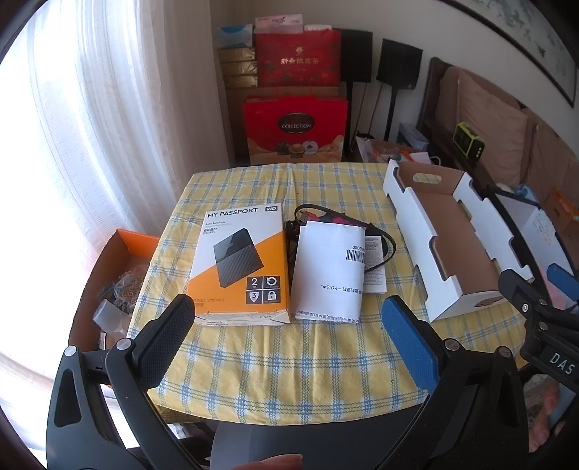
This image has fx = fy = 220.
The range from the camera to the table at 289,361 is 19.2cm.
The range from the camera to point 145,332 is 6.8cm.
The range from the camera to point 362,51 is 57.9cm.
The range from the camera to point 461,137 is 55.5cm.
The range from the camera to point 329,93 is 64.2cm.
